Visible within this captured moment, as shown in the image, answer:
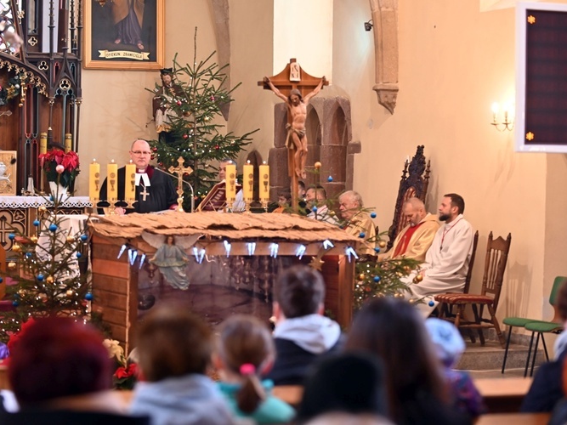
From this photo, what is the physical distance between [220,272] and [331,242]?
1.38m

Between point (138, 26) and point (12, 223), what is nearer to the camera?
point (12, 223)

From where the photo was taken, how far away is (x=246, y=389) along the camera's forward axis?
428cm

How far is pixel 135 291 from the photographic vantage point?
9907mm

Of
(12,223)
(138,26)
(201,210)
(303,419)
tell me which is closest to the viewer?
(303,419)

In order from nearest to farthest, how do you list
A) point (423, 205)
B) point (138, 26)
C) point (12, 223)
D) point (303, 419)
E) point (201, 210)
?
point (303, 419) < point (201, 210) < point (423, 205) < point (12, 223) < point (138, 26)

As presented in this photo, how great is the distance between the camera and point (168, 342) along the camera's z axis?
12.8 ft

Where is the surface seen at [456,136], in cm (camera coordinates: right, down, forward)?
(186, -82, 1554)

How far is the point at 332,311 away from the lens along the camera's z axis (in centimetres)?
1096

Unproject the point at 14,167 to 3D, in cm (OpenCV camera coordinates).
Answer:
(-363, -60, 1948)

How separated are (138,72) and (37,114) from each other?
2400 mm

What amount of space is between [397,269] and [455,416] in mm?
7111

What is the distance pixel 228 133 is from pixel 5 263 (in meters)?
9.62

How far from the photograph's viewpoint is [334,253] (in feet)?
33.9

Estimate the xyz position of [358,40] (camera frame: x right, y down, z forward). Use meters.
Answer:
(0.98, -2.25, 18.84)

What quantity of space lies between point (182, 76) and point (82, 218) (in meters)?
9.71

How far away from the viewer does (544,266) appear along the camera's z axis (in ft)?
43.5

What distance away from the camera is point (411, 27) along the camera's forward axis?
1709 cm

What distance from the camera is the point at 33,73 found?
20.1 metres

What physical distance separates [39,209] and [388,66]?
7538 millimetres

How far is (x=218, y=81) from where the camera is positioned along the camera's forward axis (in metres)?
22.8

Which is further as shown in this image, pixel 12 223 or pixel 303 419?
pixel 12 223

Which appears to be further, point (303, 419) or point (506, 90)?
point (506, 90)
